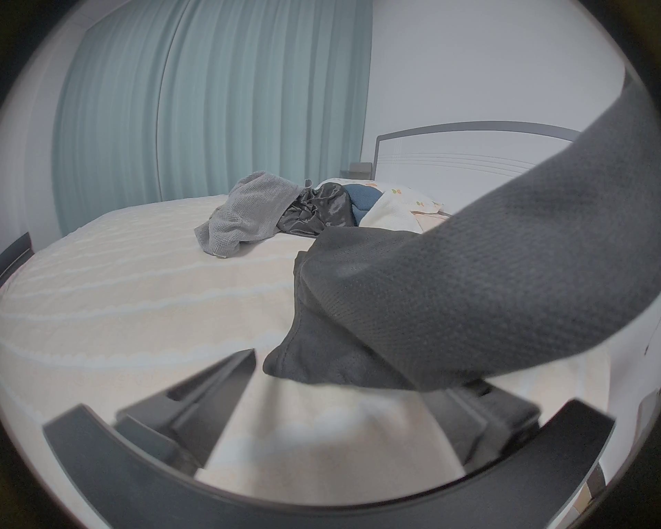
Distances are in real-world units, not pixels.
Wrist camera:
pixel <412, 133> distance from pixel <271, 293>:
113.9 cm.
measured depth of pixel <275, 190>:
33.2 cm.
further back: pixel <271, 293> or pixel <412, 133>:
Pixel <412, 133>.
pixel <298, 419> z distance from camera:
8.5 cm.
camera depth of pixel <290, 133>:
117.7 cm.
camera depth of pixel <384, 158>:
110.0 cm.
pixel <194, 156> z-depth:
100.4 cm.
